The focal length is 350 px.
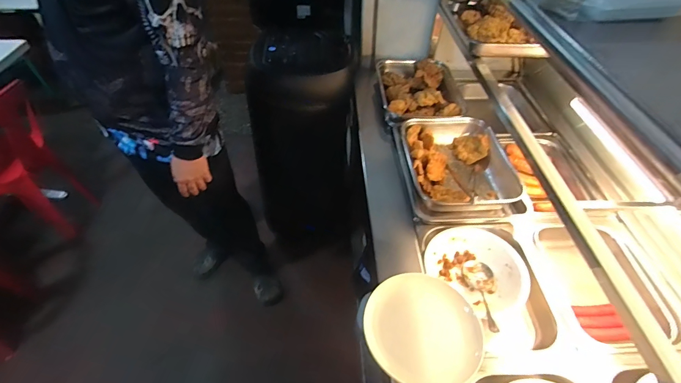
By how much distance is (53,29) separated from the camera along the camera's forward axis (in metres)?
0.82

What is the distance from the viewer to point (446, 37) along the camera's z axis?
4.245 feet

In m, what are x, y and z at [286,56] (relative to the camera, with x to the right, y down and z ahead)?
(-0.183, -0.455, 1.195)

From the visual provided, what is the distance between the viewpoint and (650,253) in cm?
84.2

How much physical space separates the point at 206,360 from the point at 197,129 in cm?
105.0

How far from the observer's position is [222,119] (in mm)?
2636

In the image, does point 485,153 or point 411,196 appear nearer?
point 411,196

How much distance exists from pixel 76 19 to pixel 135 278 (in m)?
1.16

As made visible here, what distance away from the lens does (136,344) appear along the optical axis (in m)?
1.46

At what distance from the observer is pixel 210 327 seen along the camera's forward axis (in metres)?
1.55

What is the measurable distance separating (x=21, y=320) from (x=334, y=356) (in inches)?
49.77

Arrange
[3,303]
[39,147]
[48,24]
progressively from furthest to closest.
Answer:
1. [39,147]
2. [3,303]
3. [48,24]

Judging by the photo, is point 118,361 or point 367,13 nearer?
point 367,13

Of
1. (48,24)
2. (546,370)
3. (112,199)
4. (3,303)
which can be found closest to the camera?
(546,370)

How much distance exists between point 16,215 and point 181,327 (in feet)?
3.57

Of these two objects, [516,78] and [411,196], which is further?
[516,78]

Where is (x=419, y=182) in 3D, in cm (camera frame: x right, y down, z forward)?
(20.3, -2.3, 90.9)

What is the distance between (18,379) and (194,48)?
4.720 ft

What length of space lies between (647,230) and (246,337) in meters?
1.44

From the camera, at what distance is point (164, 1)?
30.00 inches

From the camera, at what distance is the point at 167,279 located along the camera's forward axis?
1598mm

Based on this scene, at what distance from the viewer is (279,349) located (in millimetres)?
1484

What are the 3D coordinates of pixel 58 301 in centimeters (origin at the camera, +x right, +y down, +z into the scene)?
(-122.2, 47.8, 153.4)
